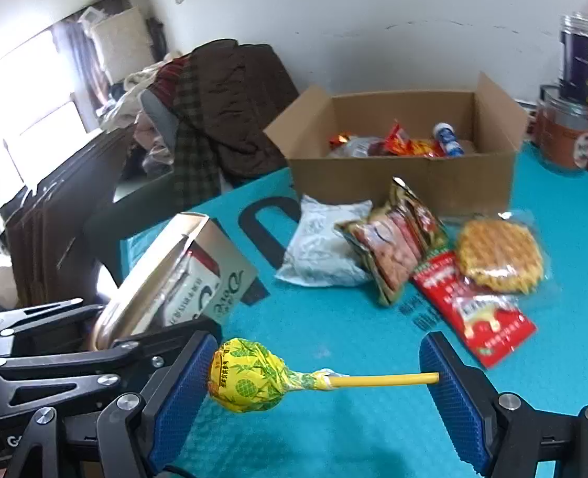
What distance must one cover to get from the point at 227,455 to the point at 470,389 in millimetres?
184

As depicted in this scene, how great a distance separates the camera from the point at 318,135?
1.395 feet

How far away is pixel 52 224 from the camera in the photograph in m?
0.671

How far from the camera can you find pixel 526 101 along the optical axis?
45.6 cm

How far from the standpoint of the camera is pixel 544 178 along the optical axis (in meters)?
0.337

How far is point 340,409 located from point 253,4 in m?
1.424

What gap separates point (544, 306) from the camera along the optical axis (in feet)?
0.678

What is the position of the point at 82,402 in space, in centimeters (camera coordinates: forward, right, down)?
(7.3, -6.5, 4.8)

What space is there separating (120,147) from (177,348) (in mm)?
1201

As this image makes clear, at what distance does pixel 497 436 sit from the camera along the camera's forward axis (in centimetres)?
5.5

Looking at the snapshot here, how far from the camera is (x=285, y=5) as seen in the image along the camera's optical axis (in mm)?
938

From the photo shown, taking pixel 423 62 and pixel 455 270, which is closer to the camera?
pixel 455 270

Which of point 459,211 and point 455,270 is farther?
point 459,211

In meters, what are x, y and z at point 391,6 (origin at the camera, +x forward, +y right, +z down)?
(0.626, 0.228, -0.586)

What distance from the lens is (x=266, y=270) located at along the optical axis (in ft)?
1.094

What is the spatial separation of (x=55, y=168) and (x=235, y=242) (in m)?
1.002

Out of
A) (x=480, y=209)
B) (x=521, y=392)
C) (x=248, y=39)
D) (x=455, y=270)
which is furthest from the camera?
(x=248, y=39)

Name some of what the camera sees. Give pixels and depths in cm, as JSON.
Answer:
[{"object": "yellow lollipop", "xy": [248, 377], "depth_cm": 9.5}]
